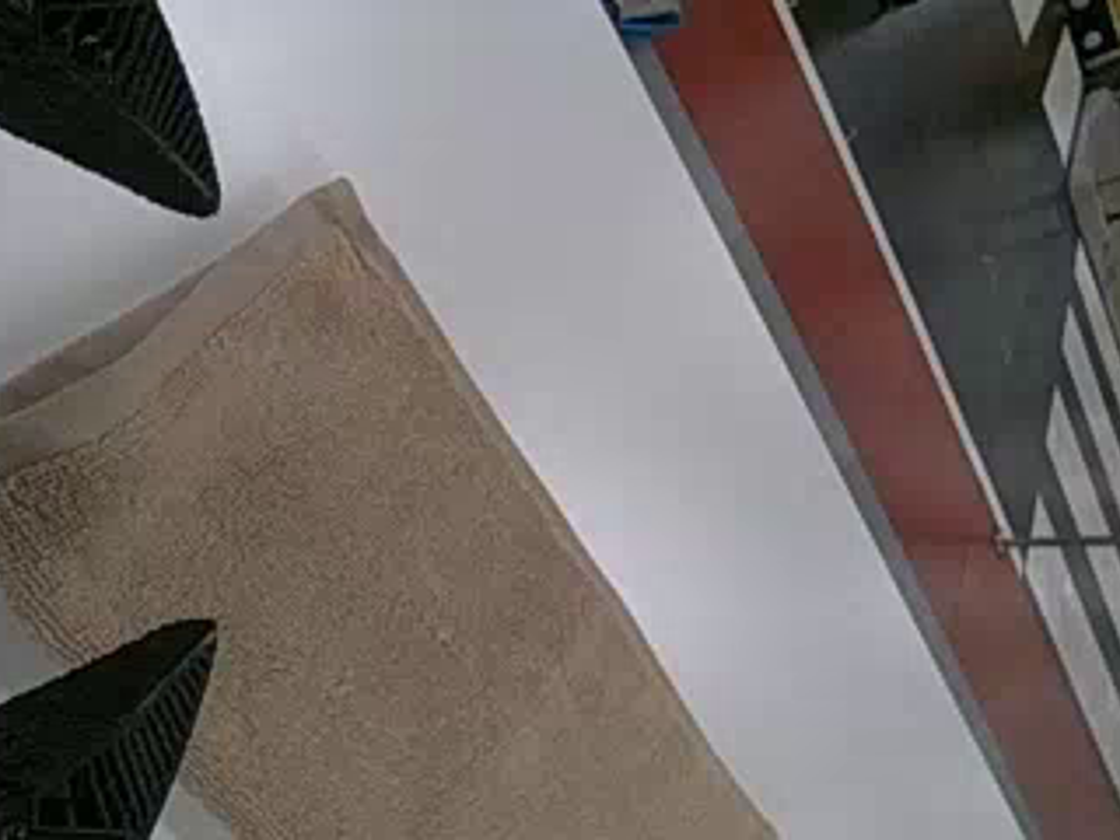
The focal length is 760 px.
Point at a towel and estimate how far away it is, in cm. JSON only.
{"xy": [243, 467], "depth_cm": 24.7}
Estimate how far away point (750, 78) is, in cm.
232.5
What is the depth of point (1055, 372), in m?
4.059
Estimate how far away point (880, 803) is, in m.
0.503
